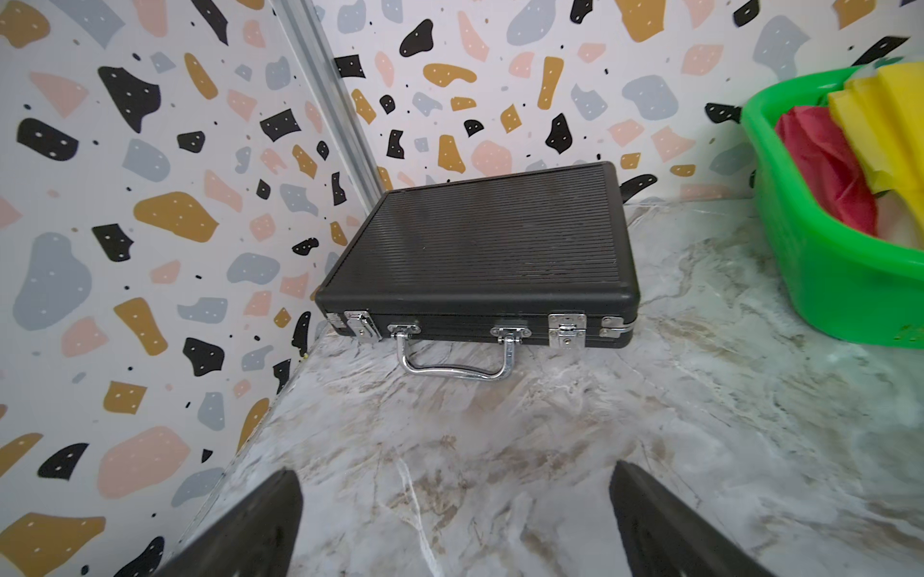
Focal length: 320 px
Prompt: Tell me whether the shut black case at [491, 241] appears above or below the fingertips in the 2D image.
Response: Above.

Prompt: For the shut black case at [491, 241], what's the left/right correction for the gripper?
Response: Right 3.3 centimeters.

